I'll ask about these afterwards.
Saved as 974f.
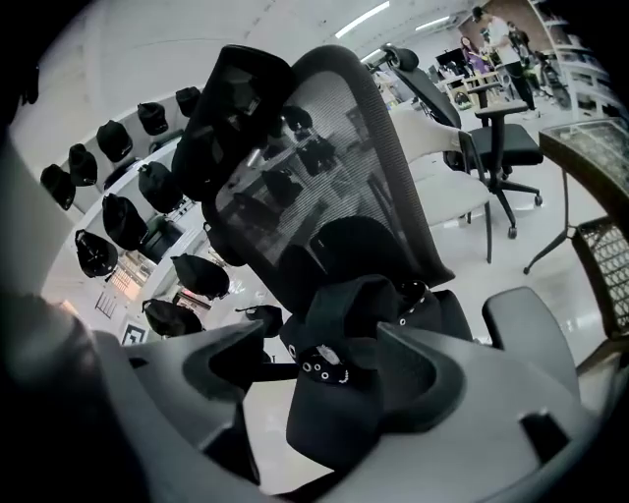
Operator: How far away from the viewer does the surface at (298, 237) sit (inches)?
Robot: approximately 12.8 inches
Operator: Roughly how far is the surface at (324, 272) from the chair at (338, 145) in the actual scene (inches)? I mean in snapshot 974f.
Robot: approximately 10.2 inches
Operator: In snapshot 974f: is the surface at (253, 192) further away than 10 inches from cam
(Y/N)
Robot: Y
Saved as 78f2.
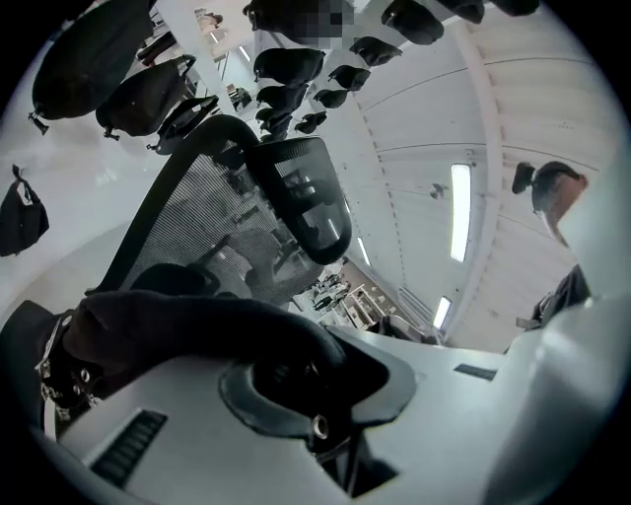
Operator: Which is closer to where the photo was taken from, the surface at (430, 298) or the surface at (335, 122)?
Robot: the surface at (335, 122)
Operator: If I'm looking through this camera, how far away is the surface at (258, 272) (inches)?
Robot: approximately 15.5 inches
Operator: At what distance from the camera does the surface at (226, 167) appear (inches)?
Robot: approximately 9.3 inches
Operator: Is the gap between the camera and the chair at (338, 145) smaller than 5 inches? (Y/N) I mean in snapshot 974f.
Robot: N
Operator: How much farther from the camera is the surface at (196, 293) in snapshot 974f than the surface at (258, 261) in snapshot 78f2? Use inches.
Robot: 3.6 inches
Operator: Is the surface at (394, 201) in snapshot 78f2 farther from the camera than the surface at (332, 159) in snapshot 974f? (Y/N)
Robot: Y
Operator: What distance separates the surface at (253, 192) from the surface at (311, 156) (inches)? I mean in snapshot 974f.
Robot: approximately 6.3 inches
